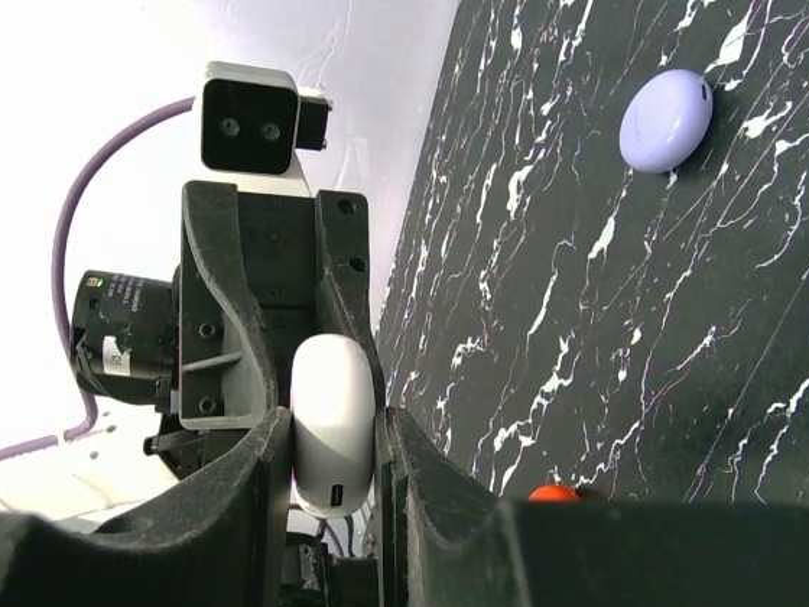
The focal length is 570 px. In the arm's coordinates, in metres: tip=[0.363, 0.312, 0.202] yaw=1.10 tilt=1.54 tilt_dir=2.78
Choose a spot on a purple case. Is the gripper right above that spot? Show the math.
Purple case: at (666, 120)
Spot straight below the gripper: right of the image
Offset right in the image: about 0.018 m (measured parallel to the ground, though from here the point appears left of the landing spot)
Offset up in the image: about 0.173 m
Image right, in the arm's axes = (cos(yaw), sin(yaw)) = (cos(1.10), sin(1.10)) = (0.454, 0.891)
Image up, in the arm's axes = (-sin(yaw), cos(yaw)) = (-0.891, 0.454)
Move = offset right * image right + offset up * image up = 0.018 * (0.454, 0.891) + 0.173 * (-0.891, 0.454) = (-0.146, 0.095) m
Target = tip + move = (0.363, 0.312) + (-0.146, 0.095) = (0.217, 0.407) m
Distance to move = sqrt((-0.146)^2 + 0.095^2) = 0.174 m
Lined up (within 0.02 m)? 0.174 >= 0.02, so no
